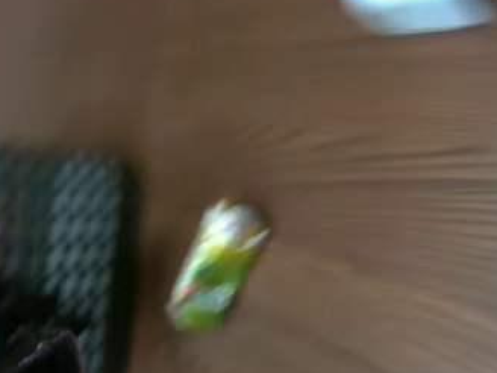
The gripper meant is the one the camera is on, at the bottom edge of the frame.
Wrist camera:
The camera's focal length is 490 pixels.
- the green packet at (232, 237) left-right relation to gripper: left
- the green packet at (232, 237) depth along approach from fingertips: 35.1 cm
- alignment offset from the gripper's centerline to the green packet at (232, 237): 8.7 cm left and 18.8 cm down
